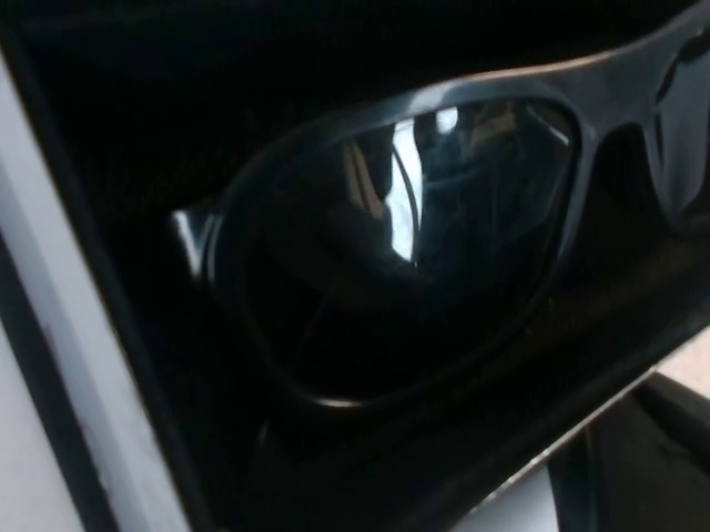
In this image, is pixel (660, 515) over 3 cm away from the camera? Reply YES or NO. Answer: YES
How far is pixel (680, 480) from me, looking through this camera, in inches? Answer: 3.0 in
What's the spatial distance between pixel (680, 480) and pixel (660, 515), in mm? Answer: 9 mm
